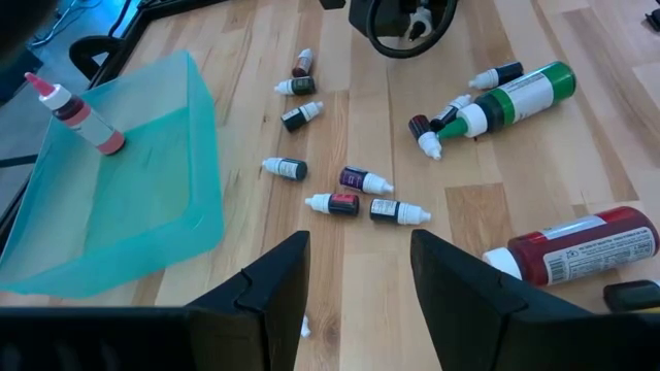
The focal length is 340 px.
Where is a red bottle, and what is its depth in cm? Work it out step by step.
Position in the image: (578, 245)
Endpoints: (564, 223), (580, 278)
Size in the image = √((580 − 564)² + (278 − 223)²) = 57 px
Real size ≈ 3.5 cm
Distance = focal length × real size ÷ size in the image = 340 × 3.5 ÷ 57 = 20.9 cm
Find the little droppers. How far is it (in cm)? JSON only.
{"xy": [360, 180], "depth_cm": 29.5}
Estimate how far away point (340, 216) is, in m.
0.299
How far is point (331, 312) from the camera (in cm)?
25.7
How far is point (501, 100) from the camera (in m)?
0.283
